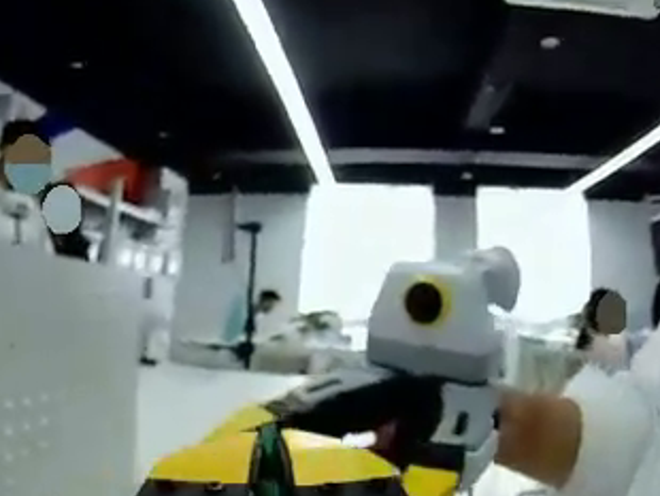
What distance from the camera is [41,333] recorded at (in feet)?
1.17

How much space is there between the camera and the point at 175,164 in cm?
504.5

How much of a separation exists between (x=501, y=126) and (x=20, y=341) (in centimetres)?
444.1

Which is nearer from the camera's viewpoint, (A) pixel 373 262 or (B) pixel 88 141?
(B) pixel 88 141

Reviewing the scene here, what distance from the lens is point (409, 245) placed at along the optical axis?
17.782ft

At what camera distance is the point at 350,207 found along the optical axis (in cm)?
560.3

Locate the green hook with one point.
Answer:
(269, 454)

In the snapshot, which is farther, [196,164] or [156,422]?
[196,164]

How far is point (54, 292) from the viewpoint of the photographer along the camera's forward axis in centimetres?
37.6

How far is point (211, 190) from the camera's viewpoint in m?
5.58

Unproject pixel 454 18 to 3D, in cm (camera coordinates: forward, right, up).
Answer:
(257.2, 85.0, 144.8)

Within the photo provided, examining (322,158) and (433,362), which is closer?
(433,362)

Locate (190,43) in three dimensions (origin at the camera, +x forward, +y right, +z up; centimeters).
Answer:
(282.2, -94.5, 143.2)

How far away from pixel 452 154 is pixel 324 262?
198.0 centimetres

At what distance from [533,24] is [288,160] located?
332.1 centimetres

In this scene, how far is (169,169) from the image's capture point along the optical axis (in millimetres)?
5108

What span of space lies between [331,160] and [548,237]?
2870 mm

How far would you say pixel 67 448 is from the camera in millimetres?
387
